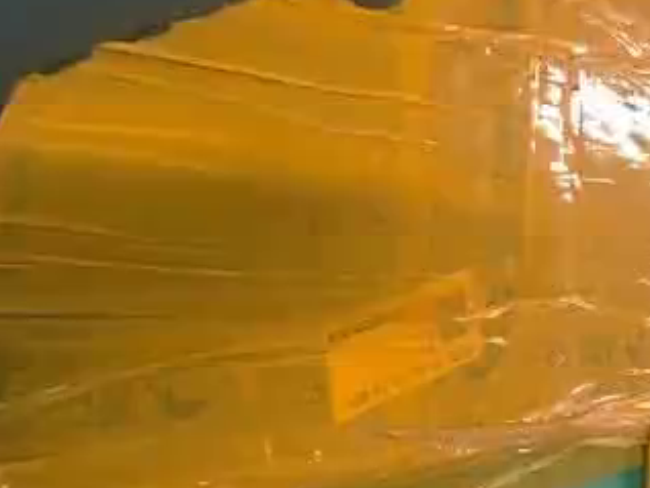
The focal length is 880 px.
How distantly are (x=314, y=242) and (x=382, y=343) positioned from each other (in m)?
0.045

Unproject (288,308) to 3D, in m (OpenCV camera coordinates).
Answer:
(-0.009, 0.018, 0.268)

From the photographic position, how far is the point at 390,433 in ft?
0.981

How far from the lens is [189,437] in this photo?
0.247m

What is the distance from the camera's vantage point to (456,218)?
0.321 metres

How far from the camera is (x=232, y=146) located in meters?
0.254

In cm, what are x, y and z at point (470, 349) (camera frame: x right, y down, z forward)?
(5.4, 3.9, 32.8)

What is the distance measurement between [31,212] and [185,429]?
0.068 meters

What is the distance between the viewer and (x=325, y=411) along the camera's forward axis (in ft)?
0.917

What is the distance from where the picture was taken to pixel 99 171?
0.228 metres

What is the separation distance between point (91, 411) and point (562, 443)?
21.7 centimetres

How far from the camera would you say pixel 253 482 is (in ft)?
0.858

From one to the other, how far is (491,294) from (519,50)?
100mm

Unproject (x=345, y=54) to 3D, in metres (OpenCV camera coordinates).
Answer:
(0.007, -0.060, 0.282)

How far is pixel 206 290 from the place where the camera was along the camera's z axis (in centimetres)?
24.9

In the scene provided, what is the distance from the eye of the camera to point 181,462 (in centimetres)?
24.5

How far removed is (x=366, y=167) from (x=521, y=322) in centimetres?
10.5

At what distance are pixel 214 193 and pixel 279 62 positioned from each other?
0.045 metres
